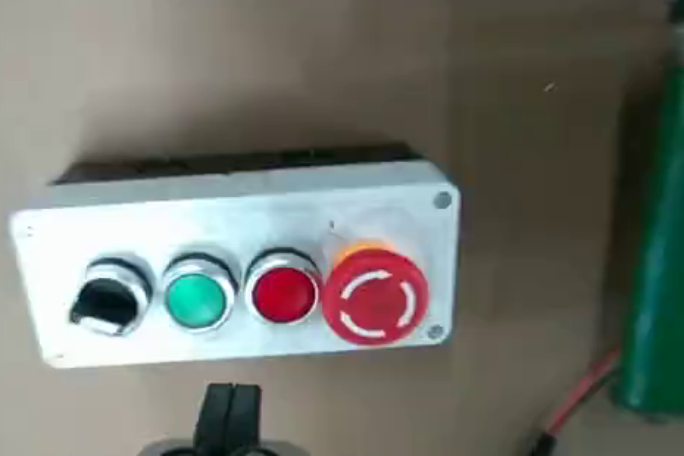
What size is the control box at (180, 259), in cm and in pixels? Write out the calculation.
Real span ≈ 16.9 cm
Opposite edges: (22, 269), (456, 243)
Span in the image = √((456 - 22)² + (269 - 243)²) = 435 px
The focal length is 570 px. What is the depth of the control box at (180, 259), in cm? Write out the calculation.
Depth = focal length · real span / span in the image = 570 · 16.9 / 435 = 22.1 cm
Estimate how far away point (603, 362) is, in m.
0.318
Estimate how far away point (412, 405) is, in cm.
32.9
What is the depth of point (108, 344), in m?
0.234
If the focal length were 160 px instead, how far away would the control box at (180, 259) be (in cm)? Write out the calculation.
Depth = focal length · real span / span in the image = 160 · 16.9 / 435 = 6.2 cm
